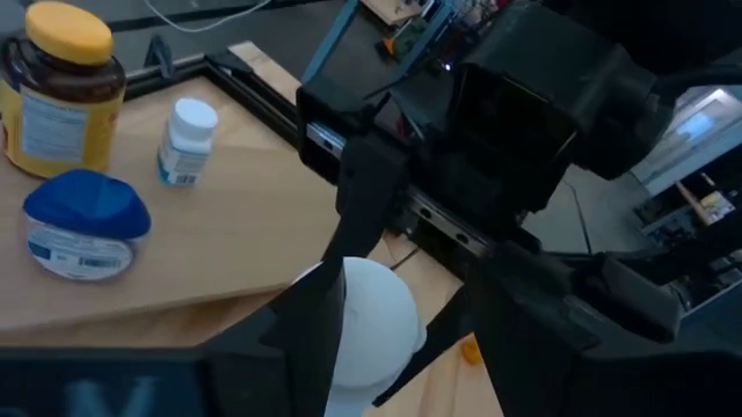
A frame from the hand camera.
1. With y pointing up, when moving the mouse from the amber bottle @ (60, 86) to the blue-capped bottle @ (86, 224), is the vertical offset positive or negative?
Negative
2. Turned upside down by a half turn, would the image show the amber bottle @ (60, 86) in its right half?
Yes
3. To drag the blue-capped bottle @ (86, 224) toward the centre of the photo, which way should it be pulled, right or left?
Right
